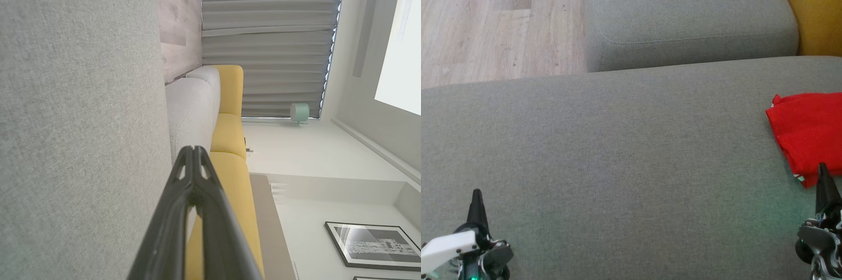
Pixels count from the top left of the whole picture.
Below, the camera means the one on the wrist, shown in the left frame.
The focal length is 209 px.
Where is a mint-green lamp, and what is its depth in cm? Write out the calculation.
Pixel: (299, 112)
Opposite edges: (299, 103), (299, 124)
Apparent size = 124 - 103 = 21 px
Actual size: about 32.4 cm
Depth = focal length * actual size / apparent size = 209 * 32.4 / 21 = 322.5 cm
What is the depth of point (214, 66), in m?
2.71
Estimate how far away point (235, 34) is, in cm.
325.5
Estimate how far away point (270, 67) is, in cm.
336.8
